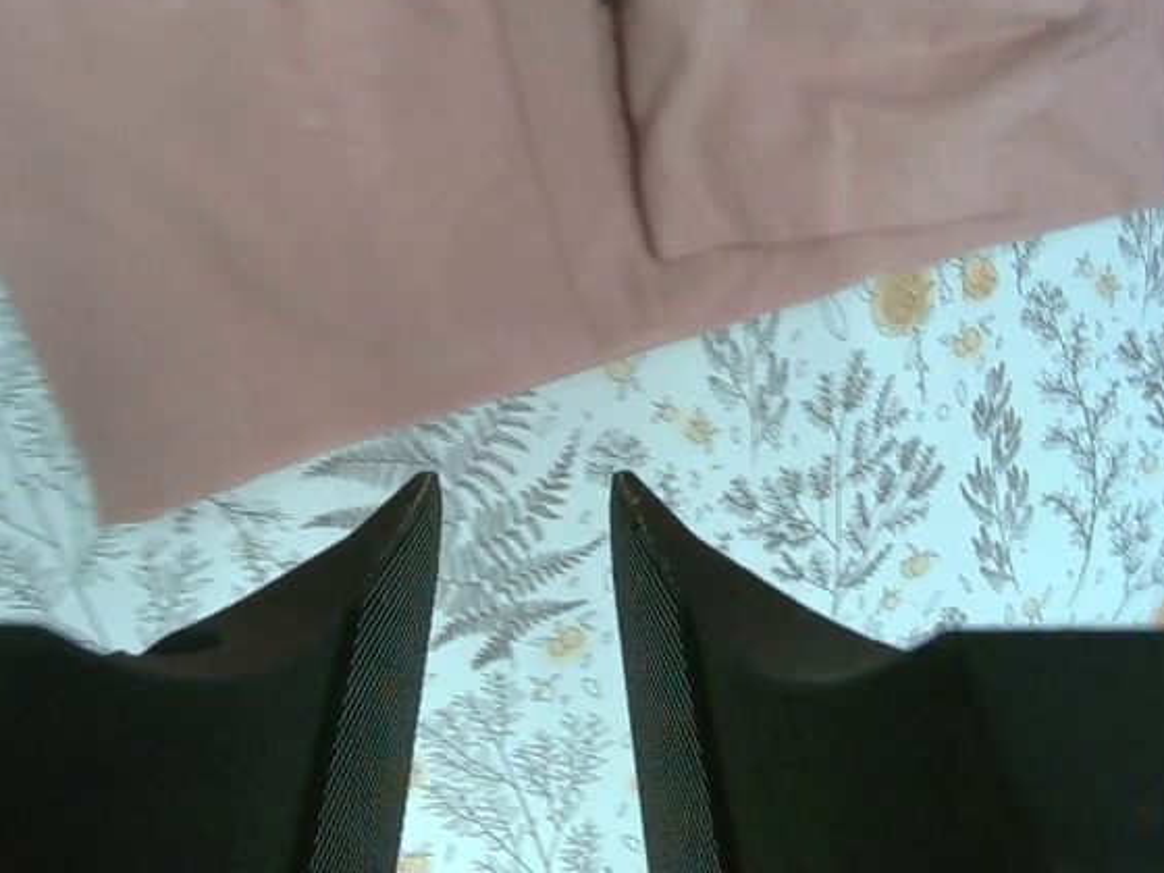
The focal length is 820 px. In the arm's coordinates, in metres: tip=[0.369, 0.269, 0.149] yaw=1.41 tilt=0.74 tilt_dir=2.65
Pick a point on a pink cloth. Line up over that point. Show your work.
Pink cloth: at (319, 156)
Spot straight below the gripper: (414, 371)
Error right in the image ≈ -0.028 m
Error up in the image ≈ 0.069 m
Image right, in the arm's axes = (cos(yaw), sin(yaw)) = (cos(1.41), sin(1.41)) = (0.160, 0.987)
Image up, in the arm's axes = (-sin(yaw), cos(yaw)) = (-0.987, 0.160)
Move = error right × image right + error up × image up = -0.028 × (0.160, 0.987) + 0.069 × (-0.987, 0.160) = (-0.073, -0.017) m
Goal = tip + move = (0.369, 0.269) + (-0.073, -0.017) = (0.296, 0.252) m
Length of the move = √((-0.073)² + (-0.017)²) = 0.075 m
Lined up to begin with (within 0.02 m)? 0.075 ≥ 0.02, so no
